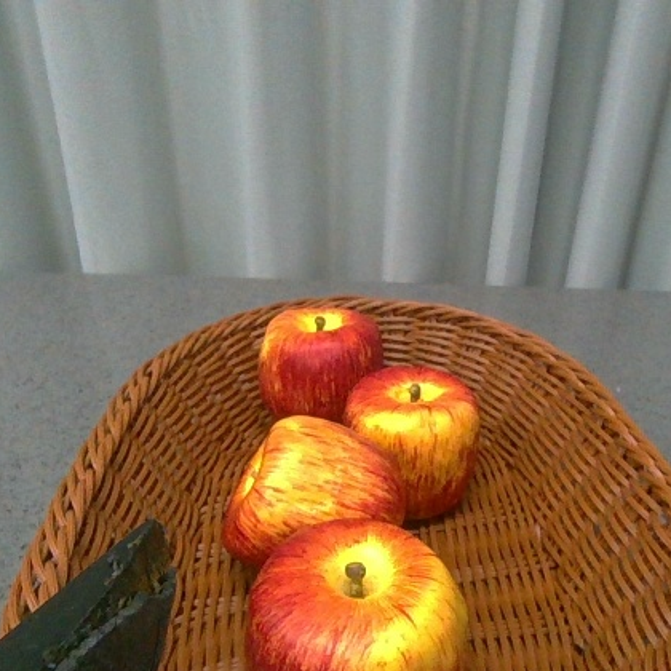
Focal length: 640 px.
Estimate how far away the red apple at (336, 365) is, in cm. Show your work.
Actual span ~ 6.5 cm
Endpoints: (259, 365), (381, 365)
Span in pixels = 381 - 259 = 122 px
Distance from the camera = focal length * actual span / span in pixels = 640 * 6.5 / 122 = 34.1 cm
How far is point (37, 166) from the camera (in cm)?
63.6
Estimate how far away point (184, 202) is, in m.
0.645
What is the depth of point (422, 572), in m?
0.197
